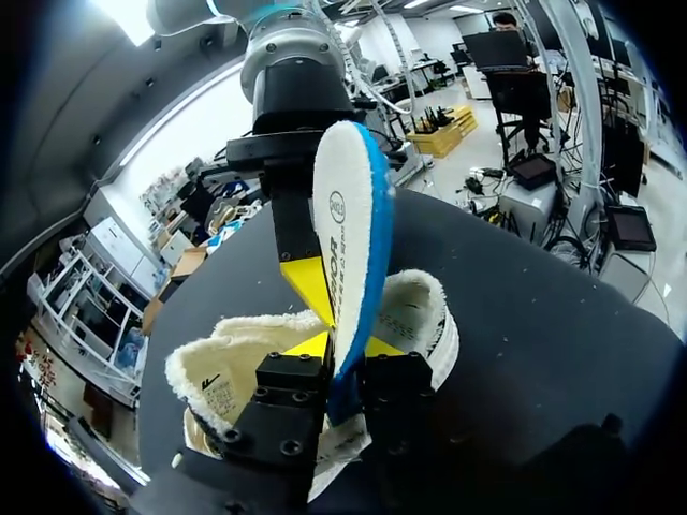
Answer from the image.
Q: Work out how far pixel (424,394) is from pixel (334,314).
1) 35 mm 2) 52 mm
A: 2
Q: What depth does the camera see pixel (232,287) at?
1) 354 mm 2) 651 mm
A: 1
Q: which is deeper pixel (495,126) or pixel (254,325)
1) pixel (495,126) 2) pixel (254,325)
A: 1
Q: From the camera, how far is pixel (424,394)?
1) 36 mm 2) 128 mm 3) 244 mm 4) 68 mm
A: 4
Q: Which is nearest the camera out of pixel (193,233) and pixel (334,314)?
1) pixel (334,314) 2) pixel (193,233)
A: 1
Q: Based on this photo, what's the distance between pixel (193,233) and pixel (486,293)?
1) 4674 mm 2) 2329 mm 3) 9383 mm 4) 1160 mm
A: 1
Q: Tell me the distance from the viewpoint to pixel (486,293).
1) 445 mm 2) 150 mm 3) 766 mm 4) 258 mm
A: 2
Q: what is distance between pixel (495,126) and pixel (254,325)
1) 5362 mm 2) 2879 mm 3) 9986 mm
A: 2
